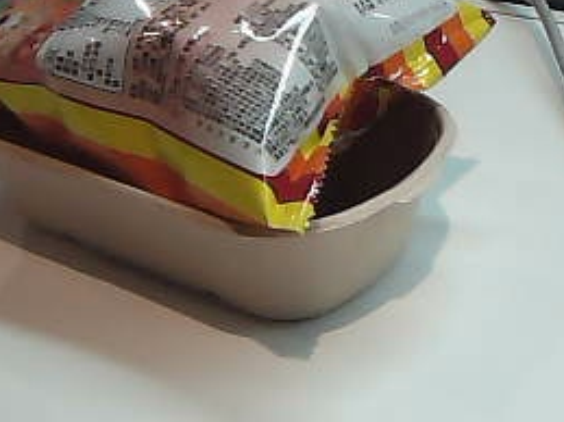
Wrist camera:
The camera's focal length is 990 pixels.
Q1. Tell me how far into the scene the spot at (493, 85) sits, measured from the camera. I need it in inches. Roughly is fine. Return JSON.
A1. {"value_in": 19}

Q2. Find the distance between the spot at (168, 101) and the camera. I need it in inches. Roughly is fine. Return JSON.
A2. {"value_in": 12}

Q3. Camera-to-spot at (454, 266) range, in inches? Roughly is fine. Return JSON.
A3. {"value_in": 14}

